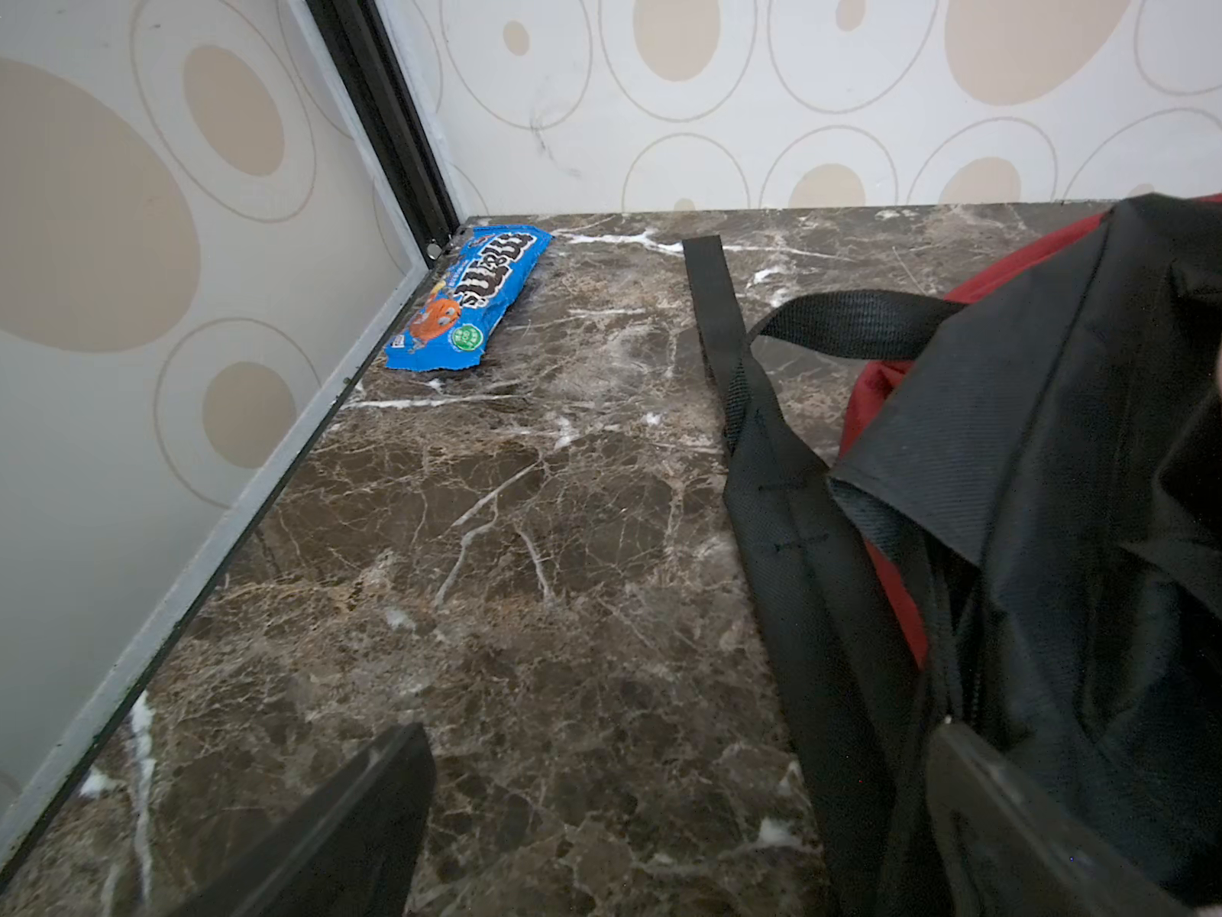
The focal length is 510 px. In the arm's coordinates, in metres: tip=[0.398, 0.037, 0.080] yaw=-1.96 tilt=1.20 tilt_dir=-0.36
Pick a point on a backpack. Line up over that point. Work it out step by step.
Backpack: at (1024, 584)
Spot straight below the gripper: (696, 820)
Gap right in the image: about 0.085 m
Gap up in the image: about 0.036 m
Image right, in the arm's axes = (cos(yaw), sin(yaw)) = (cos(-1.96), sin(-1.96)) = (-0.379, -0.925)
Image up, in the arm's axes = (-sin(yaw), cos(yaw)) = (0.925, -0.379)
Move = gap right * image right + gap up * image up = 0.085 * (-0.379, -0.925) + 0.036 * (0.925, -0.379) = (0.001, -0.092) m
Goal = tip + move = (0.398, 0.037) + (0.001, -0.092) = (0.399, -0.055) m
Distance to move = sqrt(0.001^2 + (-0.092)^2) = 0.092 m
Lined up to begin with (within 0.02 m)? 0.092 >= 0.02, so no
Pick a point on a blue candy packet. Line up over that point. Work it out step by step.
Blue candy packet: at (444, 338)
Spot straight below the gripper: (696, 820)
Gap right in the image: about -0.132 m
Gap up in the image: about 0.206 m
Image right, in the arm's axes = (cos(yaw), sin(yaw)) = (cos(-1.96), sin(-1.96)) = (-0.379, -0.925)
Image up, in the arm's axes = (-sin(yaw), cos(yaw)) = (0.925, -0.379)
Move = gap right * image right + gap up * image up = -0.132 * (-0.379, -0.925) + 0.206 * (0.925, -0.379) = (0.241, 0.044) m
Goal = tip + move = (0.398, 0.037) + (0.241, 0.044) = (0.639, 0.081) m
Distance to move = sqrt(0.241^2 + 0.044^2) = 0.245 m
Lined up to begin with (within 0.02 m)? 0.245 >= 0.02, so no
